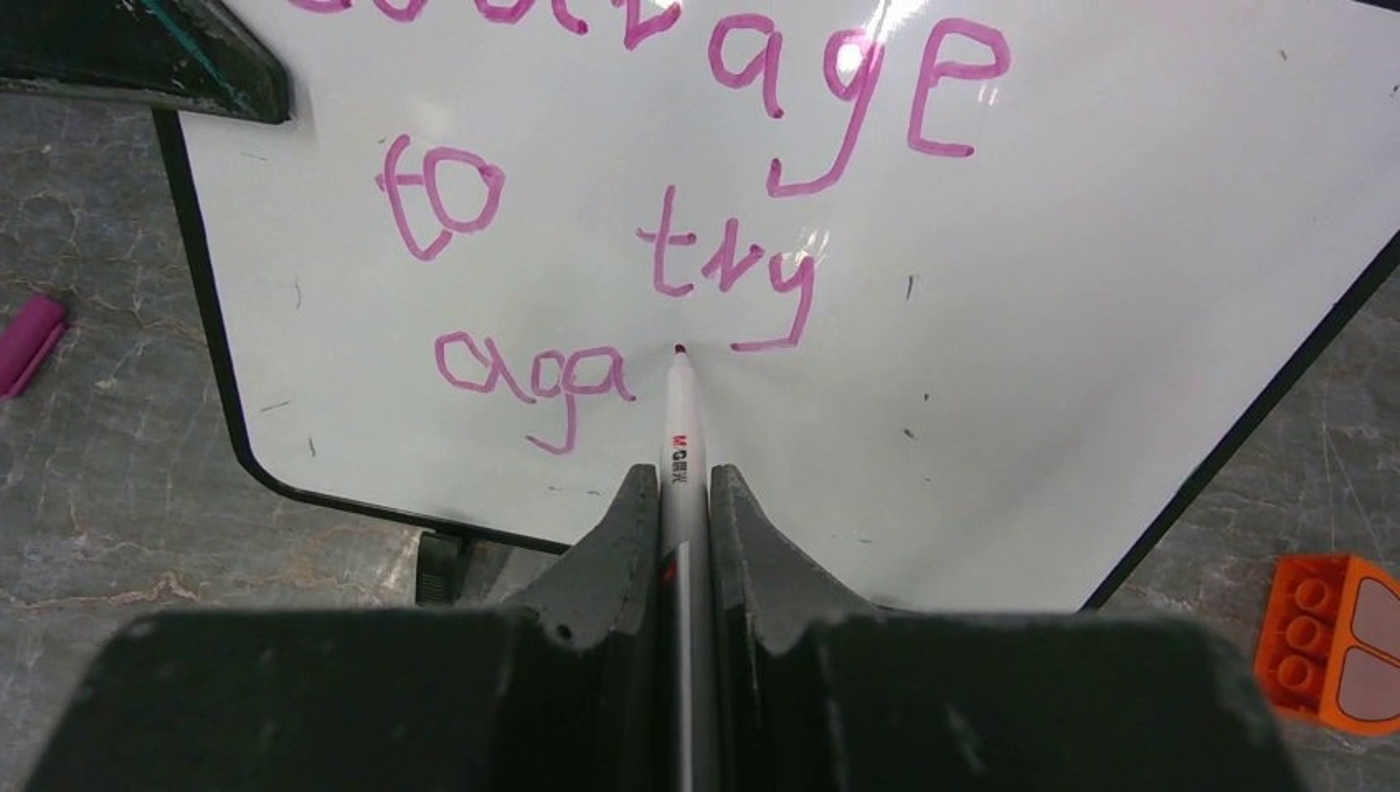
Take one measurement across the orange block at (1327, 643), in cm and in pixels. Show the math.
Real size ≈ 6.4 cm
Edges: (1327, 555), (1327, 725)
Size in the image = 725 - 555 = 170 px
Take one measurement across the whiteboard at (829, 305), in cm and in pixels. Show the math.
Real size ≈ 29.4 cm
Edges: (220, 305), (1331, 305)
Size in the image = 1331 - 220 = 1111 px
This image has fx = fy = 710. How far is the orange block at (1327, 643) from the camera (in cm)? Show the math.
Distance from the camera = focal length × real size / size in the image = 710 × 6.4 / 170 = 26.7 cm
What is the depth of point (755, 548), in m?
0.10
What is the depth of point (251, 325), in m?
0.20
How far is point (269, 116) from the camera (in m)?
0.16
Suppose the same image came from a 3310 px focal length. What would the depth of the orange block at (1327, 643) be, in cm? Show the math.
Distance from the camera = focal length × real size / size in the image = 3310 × 6.4 / 170 = 124.6 cm
